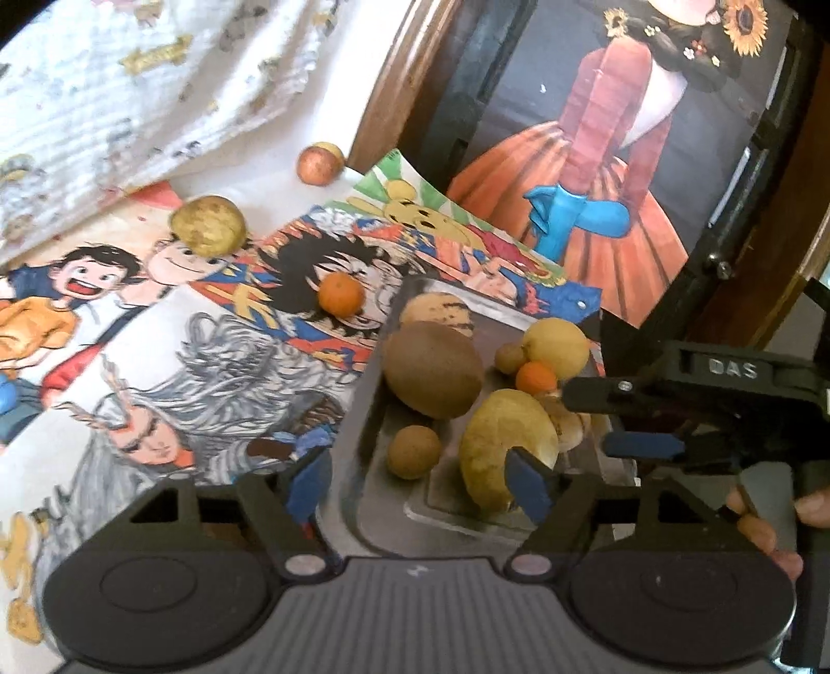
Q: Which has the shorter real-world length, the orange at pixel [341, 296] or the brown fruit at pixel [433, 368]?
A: orange
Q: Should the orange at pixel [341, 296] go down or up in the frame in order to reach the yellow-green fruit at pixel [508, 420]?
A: down
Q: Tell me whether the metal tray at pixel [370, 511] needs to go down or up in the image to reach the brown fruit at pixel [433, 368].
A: up
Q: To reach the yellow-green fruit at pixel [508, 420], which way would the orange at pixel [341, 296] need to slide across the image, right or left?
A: right
